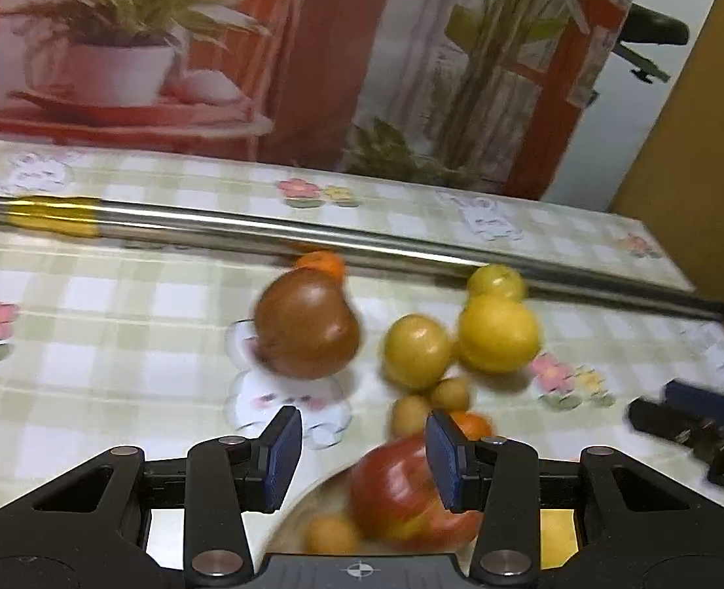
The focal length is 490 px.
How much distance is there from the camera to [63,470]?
21.2 cm

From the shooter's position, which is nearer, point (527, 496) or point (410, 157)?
point (527, 496)

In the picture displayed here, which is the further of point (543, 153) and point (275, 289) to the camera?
point (543, 153)

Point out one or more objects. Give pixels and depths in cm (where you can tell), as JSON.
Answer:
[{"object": "small orange", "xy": [322, 263]}, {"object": "red apple", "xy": [404, 502], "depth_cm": 19.7}, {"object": "small tan fruit", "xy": [332, 534], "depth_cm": 20.5}, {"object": "white bowl", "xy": [306, 508], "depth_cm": 21.5}, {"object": "dark red-brown fruit", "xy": [306, 331], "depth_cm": 27.1}]

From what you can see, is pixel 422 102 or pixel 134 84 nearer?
pixel 134 84

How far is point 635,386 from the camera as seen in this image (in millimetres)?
381

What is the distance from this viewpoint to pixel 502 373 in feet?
1.097

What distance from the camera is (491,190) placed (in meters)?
0.800

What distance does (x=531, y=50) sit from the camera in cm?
64.1

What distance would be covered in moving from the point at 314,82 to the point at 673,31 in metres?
0.732

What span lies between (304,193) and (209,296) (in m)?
0.172

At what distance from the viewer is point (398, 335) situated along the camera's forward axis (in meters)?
0.303

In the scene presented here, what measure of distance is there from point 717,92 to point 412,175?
498mm

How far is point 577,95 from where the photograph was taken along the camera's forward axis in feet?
2.346

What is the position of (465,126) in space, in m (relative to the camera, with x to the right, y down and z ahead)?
(0.159, -0.259, 0.716)

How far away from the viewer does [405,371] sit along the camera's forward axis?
300 millimetres

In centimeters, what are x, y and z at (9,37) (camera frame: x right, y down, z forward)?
(-44.2, -32.5, 43.3)

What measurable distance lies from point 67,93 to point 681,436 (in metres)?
0.713
